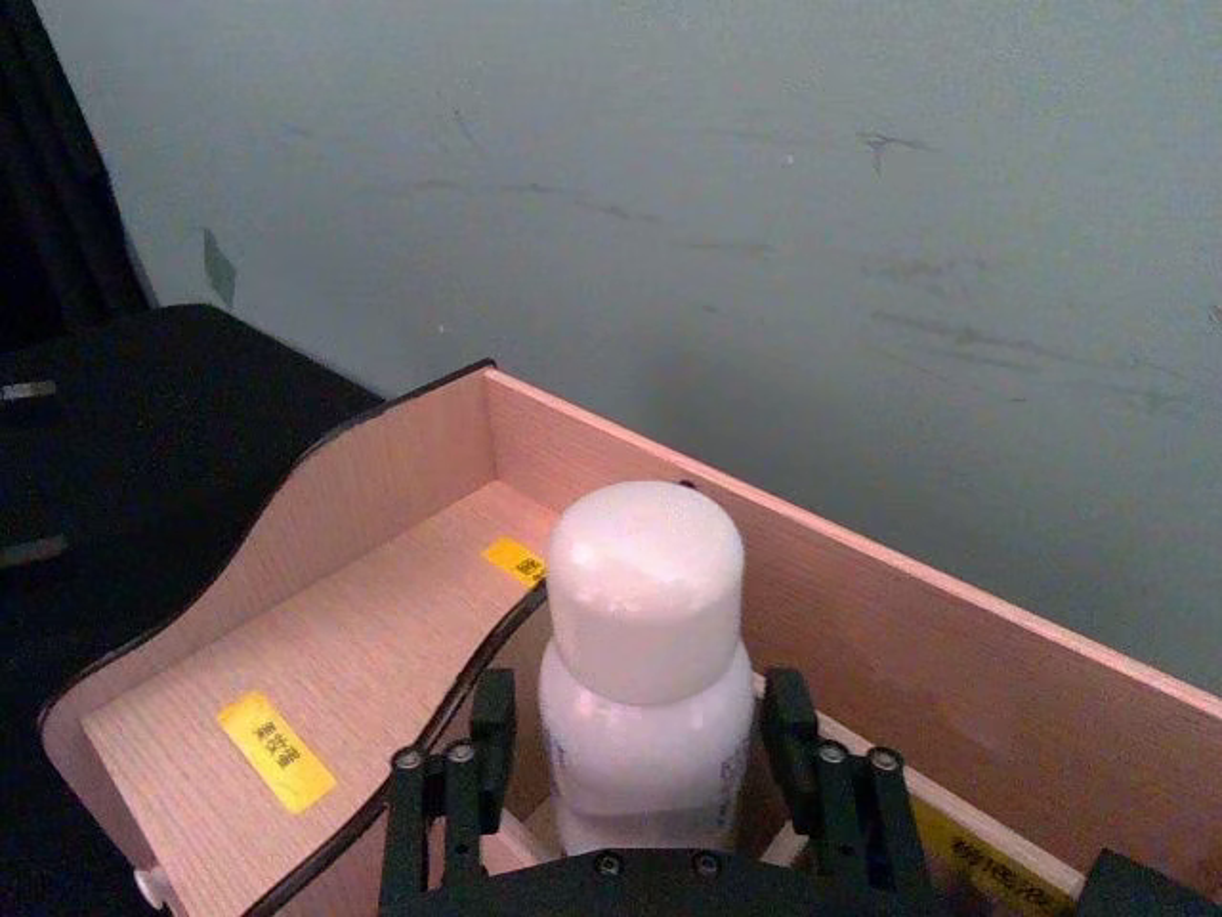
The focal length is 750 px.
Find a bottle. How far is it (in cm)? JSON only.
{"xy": [646, 702], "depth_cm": 13.4}
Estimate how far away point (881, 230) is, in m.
0.266
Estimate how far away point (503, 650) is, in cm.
20.2
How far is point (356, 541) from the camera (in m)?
0.291
